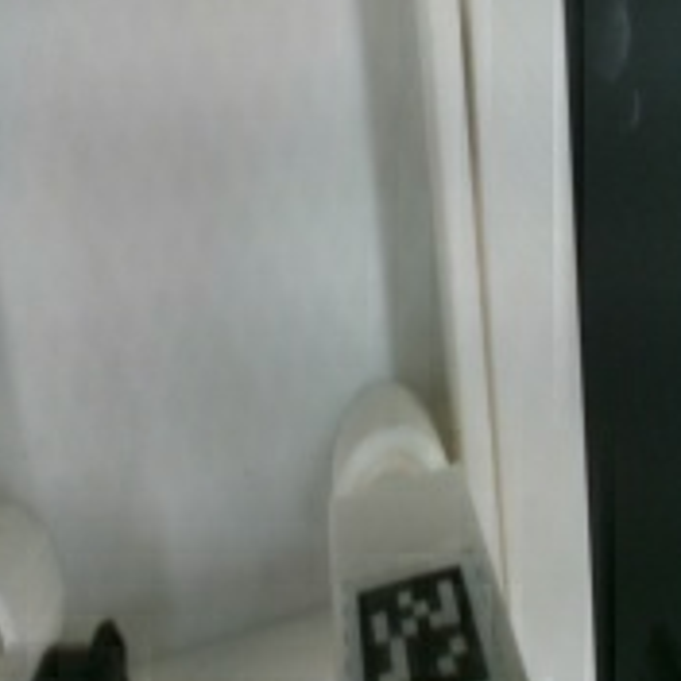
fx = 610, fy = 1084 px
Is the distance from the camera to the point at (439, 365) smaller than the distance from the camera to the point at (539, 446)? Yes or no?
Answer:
No.
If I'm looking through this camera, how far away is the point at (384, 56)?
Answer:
16.4 centimetres.
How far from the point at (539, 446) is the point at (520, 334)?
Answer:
1.6 centimetres.
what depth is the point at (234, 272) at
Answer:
17.0 centimetres.
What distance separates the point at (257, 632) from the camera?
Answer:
17.6 centimetres.
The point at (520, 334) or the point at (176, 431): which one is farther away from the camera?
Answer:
The point at (176, 431).
